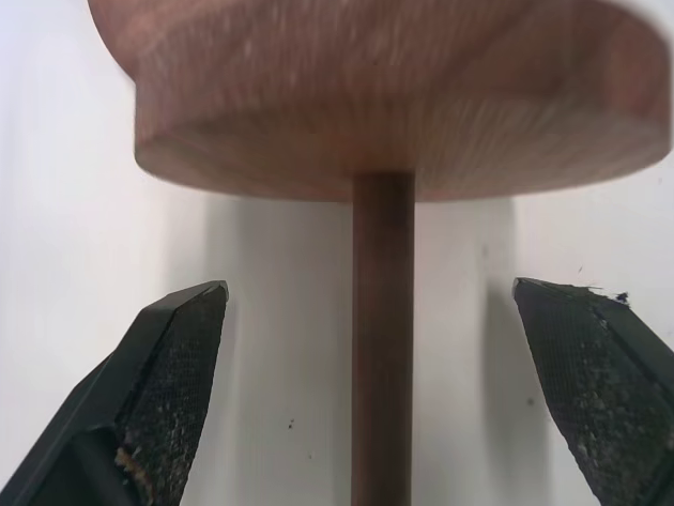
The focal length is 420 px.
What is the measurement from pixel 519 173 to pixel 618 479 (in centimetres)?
5.4

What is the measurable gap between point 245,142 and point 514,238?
87mm

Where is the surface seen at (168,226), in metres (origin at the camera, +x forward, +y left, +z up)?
(0.135, 0.054, 0.009)

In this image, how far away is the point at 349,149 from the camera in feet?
0.211

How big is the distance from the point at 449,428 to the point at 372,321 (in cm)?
5.7

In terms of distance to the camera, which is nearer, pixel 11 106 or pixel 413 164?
pixel 413 164

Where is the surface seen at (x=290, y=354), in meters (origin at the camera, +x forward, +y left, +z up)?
(0.122, 0.013, -0.029)

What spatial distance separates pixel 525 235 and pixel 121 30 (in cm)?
14.2

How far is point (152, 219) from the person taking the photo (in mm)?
136

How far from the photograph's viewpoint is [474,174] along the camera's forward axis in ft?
0.271

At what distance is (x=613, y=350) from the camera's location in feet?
0.219

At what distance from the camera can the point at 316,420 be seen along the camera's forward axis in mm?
118

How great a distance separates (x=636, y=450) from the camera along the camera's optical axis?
62 mm

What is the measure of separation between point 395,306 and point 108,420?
47 millimetres

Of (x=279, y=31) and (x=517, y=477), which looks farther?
(x=517, y=477)

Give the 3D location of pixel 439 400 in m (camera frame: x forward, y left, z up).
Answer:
(0.115, -0.028, -0.040)

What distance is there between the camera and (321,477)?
0.116 m

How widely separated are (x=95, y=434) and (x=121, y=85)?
5.06 inches

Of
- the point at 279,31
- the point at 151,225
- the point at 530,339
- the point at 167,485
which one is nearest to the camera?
the point at 279,31

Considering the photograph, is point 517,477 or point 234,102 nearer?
point 234,102

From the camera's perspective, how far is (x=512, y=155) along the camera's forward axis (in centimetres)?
6.7

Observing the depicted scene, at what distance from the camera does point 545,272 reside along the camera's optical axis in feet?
0.387

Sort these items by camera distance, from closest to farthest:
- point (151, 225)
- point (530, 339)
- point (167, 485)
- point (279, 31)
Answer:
point (279, 31)
point (167, 485)
point (530, 339)
point (151, 225)
